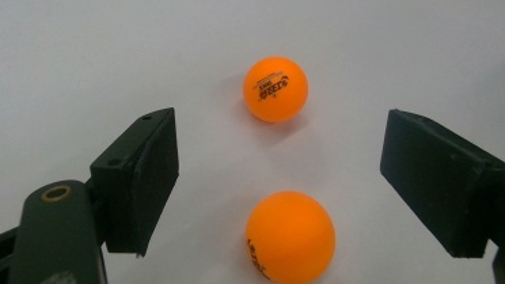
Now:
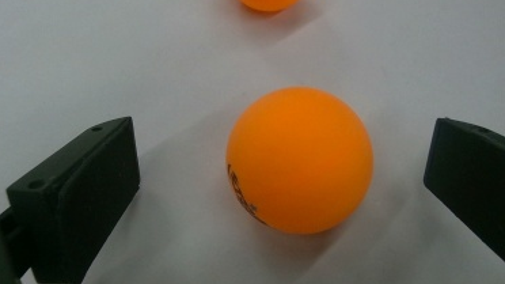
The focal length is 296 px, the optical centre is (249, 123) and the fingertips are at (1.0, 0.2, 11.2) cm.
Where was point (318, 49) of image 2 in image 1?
[305, 151]
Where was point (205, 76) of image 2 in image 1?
[226, 167]
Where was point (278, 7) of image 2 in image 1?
[280, 119]
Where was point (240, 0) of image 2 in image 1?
[252, 112]
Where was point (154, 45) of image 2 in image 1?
[190, 140]
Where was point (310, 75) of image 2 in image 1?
[298, 171]
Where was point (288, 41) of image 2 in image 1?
[284, 143]
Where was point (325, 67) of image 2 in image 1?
[309, 165]
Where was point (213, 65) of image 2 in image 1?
[231, 159]
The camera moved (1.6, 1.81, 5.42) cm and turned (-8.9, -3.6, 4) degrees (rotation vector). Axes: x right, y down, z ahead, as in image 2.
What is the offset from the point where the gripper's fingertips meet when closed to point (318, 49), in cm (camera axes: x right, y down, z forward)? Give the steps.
In image 1: (305, 151)
Lens distortion: small
Corrected for the turn = (305, 151) rotated by (8.9, 3.6, -4) degrees = (325, 100)
Parallax in y = 100 - 49 = 51 px
Pixels from centre = 100 - 123 = -23 px
Depth = (focal length * move down - pixels from centre * move ahead) / parallax = (296 * 1.81 - (-23) * 5.42) / 51 = (535.76 - (-124.66)) / 51 = 660.42 / 51 = 12.9 cm
Right of the camera = (x - centre x) * depth / focal length = (318 - 249) * 12.9 / 296 = 3.0 cm
Down from the camera = (y - centre y) * depth / focal length = (49 - 123) * 12.9 / 296 = -3.2 cm
Offset = (right, down, depth) - fingertips = (3.0, -3.2, 12.9) - (1.0, 0.2, 11.2) = (2.0, -3.4, 1.7) cm
If I closed now, would that point be between the fingertips? no
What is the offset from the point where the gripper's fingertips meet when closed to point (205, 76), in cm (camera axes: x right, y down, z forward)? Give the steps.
In image 1: (226, 167)
Lens distortion: small
Corrected for the turn = (226, 167) rotated by (8.9, 3.6, -4) degrees = (246, 121)
Parallax in y = 121 - 76 = 45 px
Pixels from centre = 121 - 123 = -2 px
Depth = (focal length * move down - pixels from centre * move ahead) / parallax = (296 * 1.81 - (-2) * 5.42) / 45 = (535.76 - (-10.84)) / 45 = 546.6 / 45 = 12.1 cm
Right of the camera = (x - centre x) * depth / focal length = (205 - 249) * 12.1 / 296 = -1.8 cm
Down from the camera = (y - centre y) * depth / focal length = (76 - 123) * 12.1 / 296 = -1.9 cm
Offset = (right, down, depth) - fingertips = (-1.8, -1.9, 12.1) - (1.0, 0.2, 11.2) = (-2.8, -2.1, 0.9) cm
If I closed now, would that point be between the fingertips? no
